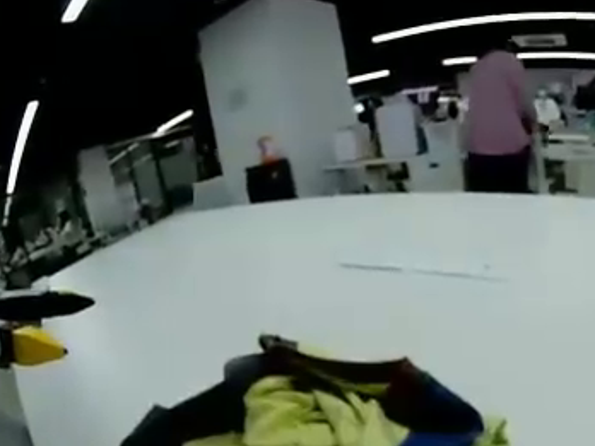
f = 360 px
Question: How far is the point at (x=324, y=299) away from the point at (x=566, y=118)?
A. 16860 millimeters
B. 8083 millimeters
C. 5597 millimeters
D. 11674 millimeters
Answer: C

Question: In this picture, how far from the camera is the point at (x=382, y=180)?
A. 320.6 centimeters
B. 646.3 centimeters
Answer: A

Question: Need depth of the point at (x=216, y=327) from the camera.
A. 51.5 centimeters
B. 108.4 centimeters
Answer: A

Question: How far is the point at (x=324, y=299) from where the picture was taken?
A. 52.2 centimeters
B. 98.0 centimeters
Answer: A

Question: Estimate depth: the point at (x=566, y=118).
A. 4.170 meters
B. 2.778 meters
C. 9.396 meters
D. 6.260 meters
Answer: A

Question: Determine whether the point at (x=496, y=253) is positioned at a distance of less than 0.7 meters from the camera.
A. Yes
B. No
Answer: A

